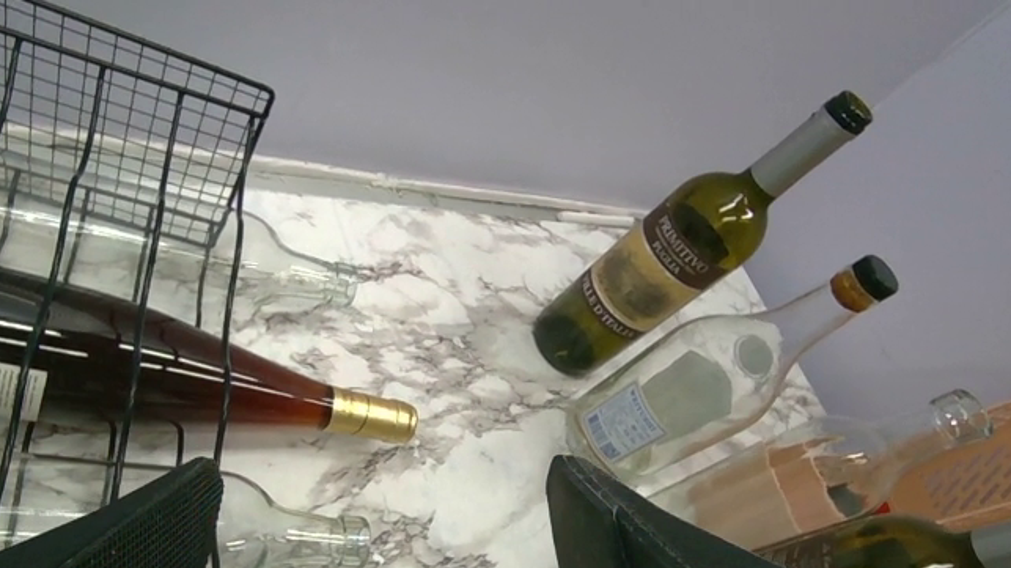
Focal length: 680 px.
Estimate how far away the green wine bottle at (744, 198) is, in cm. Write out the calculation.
True size ≈ 29.1 cm
Edges: (541, 351), (867, 107)
Size in pixels = sqrt((867 - 541)^2 + (351 - 107)^2) = 407 px
Depth = focal length * true size / size in pixels = 680 * 29.1 / 407 = 48.6 cm
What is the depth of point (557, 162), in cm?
69.7
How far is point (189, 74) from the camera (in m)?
0.467
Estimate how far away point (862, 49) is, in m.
0.676
